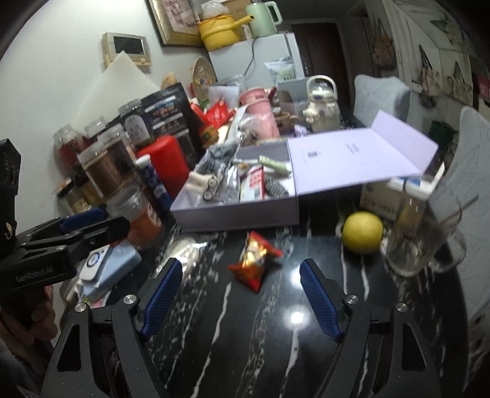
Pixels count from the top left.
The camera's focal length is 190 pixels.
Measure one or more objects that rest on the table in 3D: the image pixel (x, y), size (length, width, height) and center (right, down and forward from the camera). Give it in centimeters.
yellow lemon: [362, 231]; [5.3, 4.1, 5.4]; [15.5, 5.2, 21.3] cm
red gold candy wrapper: [250, 270]; [6.3, 4.8, 3.4]; [1.4, 8.6, 24.2] cm

